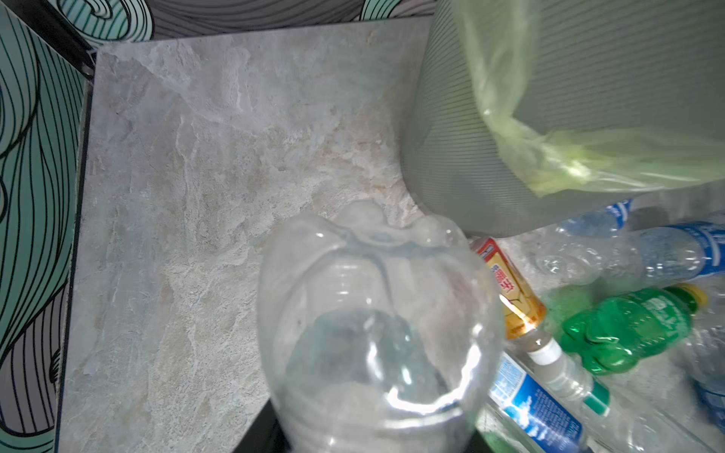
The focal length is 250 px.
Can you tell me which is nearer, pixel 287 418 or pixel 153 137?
pixel 287 418

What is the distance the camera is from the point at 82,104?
1.325 feet

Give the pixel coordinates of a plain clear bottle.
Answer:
(372, 333)

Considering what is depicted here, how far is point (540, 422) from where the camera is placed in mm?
233

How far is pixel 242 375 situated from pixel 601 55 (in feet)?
1.165

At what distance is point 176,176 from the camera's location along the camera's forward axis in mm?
335

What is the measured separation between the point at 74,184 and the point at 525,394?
0.622 metres

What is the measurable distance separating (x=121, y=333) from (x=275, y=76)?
368 mm

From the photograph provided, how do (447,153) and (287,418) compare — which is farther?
(447,153)

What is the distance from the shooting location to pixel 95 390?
270 mm

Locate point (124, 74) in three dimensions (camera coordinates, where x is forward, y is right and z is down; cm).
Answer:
(37.1, -33.9, -21.7)

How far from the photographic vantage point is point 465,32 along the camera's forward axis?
140 millimetres

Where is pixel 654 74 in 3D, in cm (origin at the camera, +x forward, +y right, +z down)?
(9.5, 11.1, -5.5)

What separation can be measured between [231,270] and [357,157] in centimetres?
21.3

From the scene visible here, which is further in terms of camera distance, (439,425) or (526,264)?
(526,264)

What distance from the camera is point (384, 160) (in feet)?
1.168

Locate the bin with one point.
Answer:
[490,157]

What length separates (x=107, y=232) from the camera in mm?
312

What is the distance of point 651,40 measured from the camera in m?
0.088
